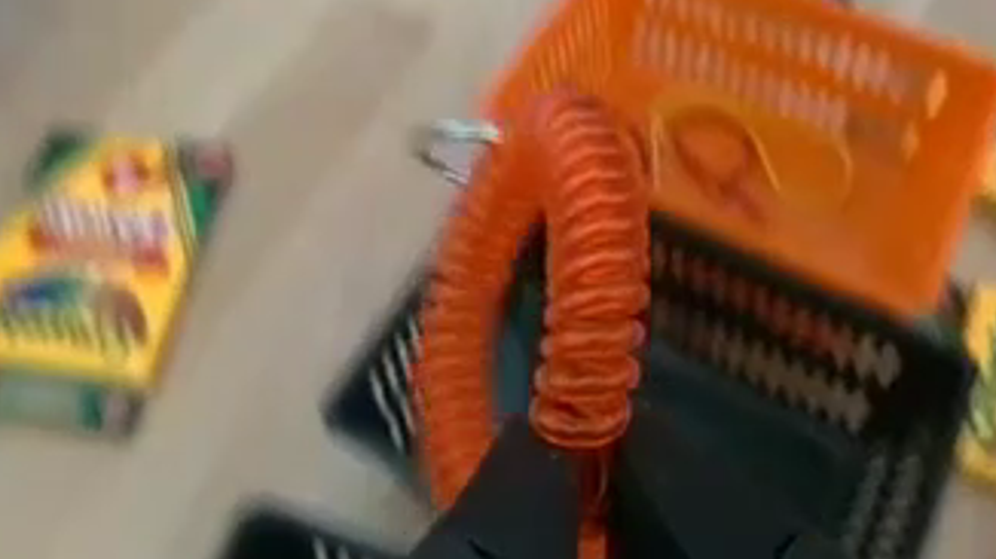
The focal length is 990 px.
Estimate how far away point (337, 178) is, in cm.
38.3
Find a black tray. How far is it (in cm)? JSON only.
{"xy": [823, 386], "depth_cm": 31.4}
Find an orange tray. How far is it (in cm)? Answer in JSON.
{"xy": [808, 114], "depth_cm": 38.6}
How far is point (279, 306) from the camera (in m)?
0.352
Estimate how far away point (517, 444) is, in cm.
9.3
